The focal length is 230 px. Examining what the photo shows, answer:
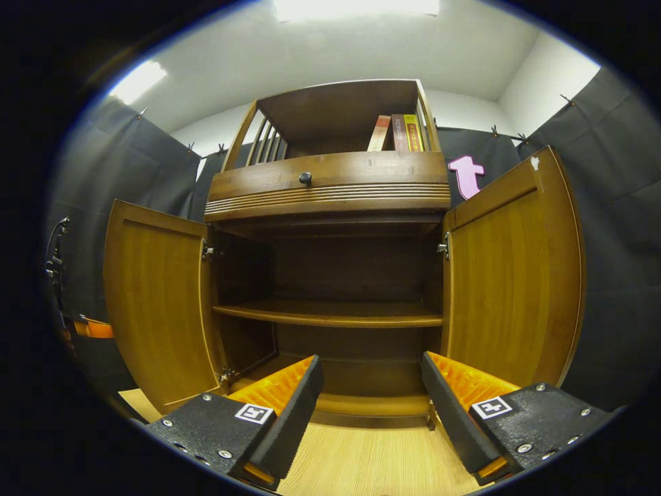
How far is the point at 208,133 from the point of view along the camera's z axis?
213.6cm

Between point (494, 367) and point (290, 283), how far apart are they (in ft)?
2.440

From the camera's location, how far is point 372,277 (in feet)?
2.471

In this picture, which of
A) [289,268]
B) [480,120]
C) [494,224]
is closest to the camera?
[494,224]

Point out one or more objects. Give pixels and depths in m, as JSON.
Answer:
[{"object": "wooden shoe cabinet", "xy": [334, 275], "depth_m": 0.790}, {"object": "dark knob", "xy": [305, 178], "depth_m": 0.428}]

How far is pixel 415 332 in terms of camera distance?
692 mm

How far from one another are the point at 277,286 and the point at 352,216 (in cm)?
53.6

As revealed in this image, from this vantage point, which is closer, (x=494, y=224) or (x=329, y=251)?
(x=494, y=224)

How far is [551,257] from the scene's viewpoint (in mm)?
109

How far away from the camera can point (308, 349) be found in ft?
2.532

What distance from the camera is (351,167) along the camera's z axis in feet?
1.415

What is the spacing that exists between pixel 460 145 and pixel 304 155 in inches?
32.20

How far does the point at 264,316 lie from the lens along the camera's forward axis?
444 millimetres

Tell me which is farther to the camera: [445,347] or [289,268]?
[289,268]

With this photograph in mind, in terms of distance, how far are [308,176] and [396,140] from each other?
36.9 centimetres

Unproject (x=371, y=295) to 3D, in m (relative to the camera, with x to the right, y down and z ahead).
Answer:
(0.141, 0.191, 0.743)

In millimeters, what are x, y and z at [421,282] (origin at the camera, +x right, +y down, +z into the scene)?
(307, 133, 698)

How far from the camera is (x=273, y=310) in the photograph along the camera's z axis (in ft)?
1.666
